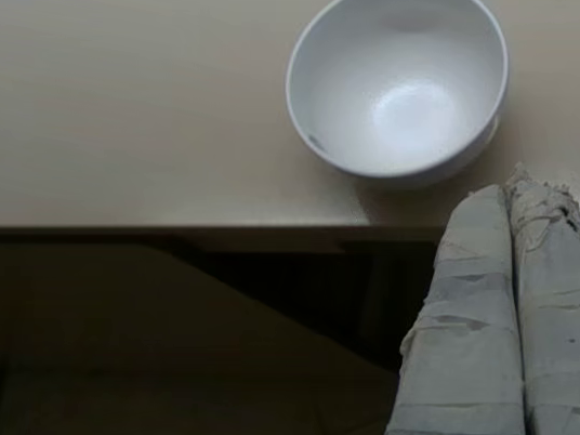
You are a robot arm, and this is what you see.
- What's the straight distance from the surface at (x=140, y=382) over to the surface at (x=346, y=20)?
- 4 feet
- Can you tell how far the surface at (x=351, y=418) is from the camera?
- 4 feet
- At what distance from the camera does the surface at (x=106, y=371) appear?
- 5 feet
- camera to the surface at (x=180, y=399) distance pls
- 5 feet
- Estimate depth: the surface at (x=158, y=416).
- 5 feet
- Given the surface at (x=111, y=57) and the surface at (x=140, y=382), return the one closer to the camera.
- the surface at (x=111, y=57)
